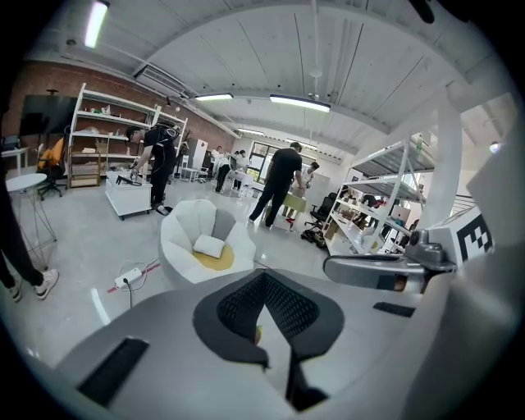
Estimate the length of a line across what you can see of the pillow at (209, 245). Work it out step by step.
Actual span ≈ 23.1 cm
Opposite edges: (195, 241), (222, 250)
Apparent span = √((222 - 195)² + (250 - 241)²) = 28 px
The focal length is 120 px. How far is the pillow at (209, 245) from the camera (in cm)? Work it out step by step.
Distance from the camera = focal length × actual span / apparent span = 120 × 23.1 / 28 = 99.0 cm
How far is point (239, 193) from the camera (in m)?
4.473
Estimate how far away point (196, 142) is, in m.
3.821
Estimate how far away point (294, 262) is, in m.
1.645
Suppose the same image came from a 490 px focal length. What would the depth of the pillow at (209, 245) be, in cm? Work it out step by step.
Distance from the camera = focal length × actual span / apparent span = 490 × 23.1 / 28 = 404.2 cm
